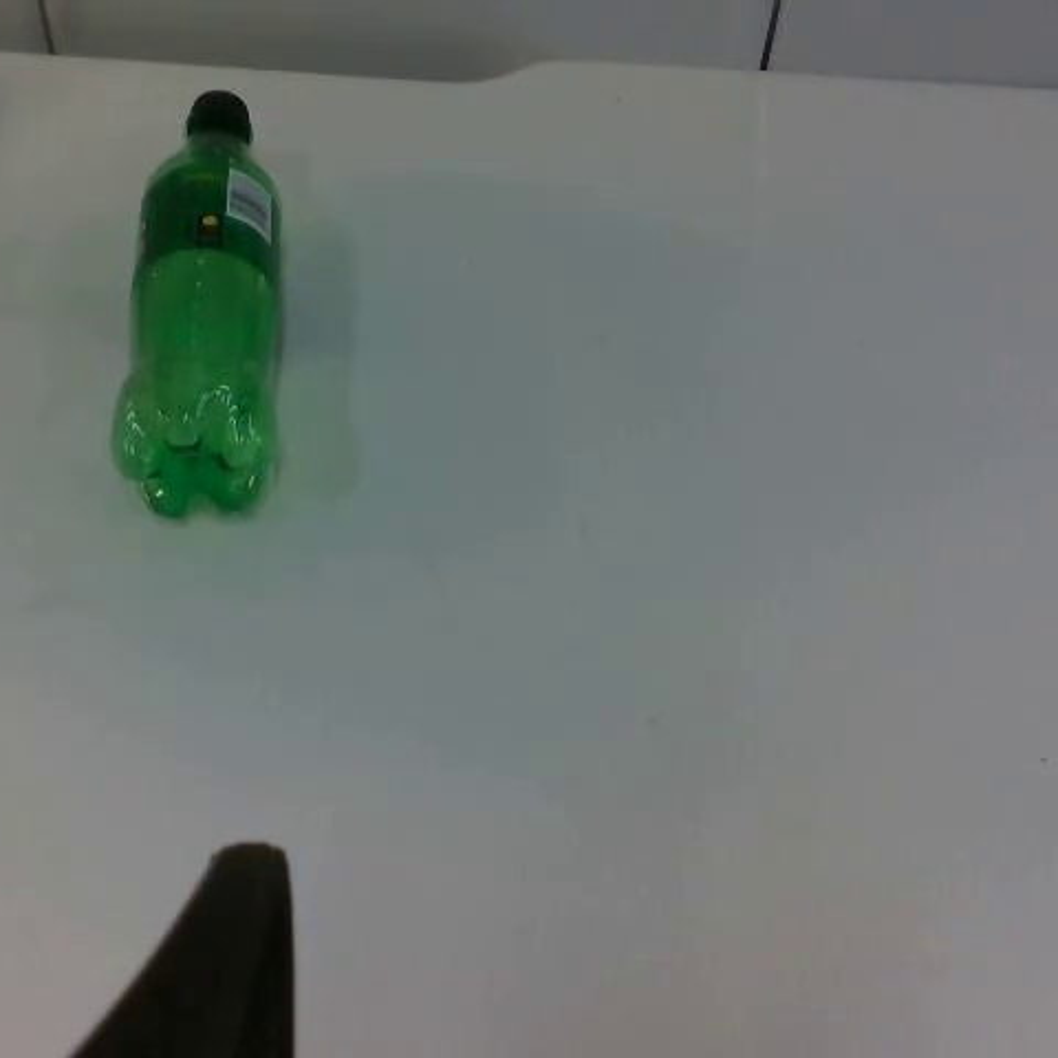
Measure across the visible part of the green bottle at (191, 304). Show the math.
Physical span: about 5.8 cm
Opposite edges: (133, 303), (278, 307)
Span in the image = sqrt((278 - 133)^2 + (307 - 303)^2) = 145 px
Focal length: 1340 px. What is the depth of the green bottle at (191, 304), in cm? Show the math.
Distance = focal length * physical span / span in the image = 1340 * 5.8 / 145 = 53.6 cm
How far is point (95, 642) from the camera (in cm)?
48.3
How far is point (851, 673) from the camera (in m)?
0.46
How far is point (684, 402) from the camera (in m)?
0.56
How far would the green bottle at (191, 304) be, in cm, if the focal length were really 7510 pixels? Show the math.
Distance = focal length * physical span / span in the image = 7510 * 5.8 / 145 = 300.4 cm
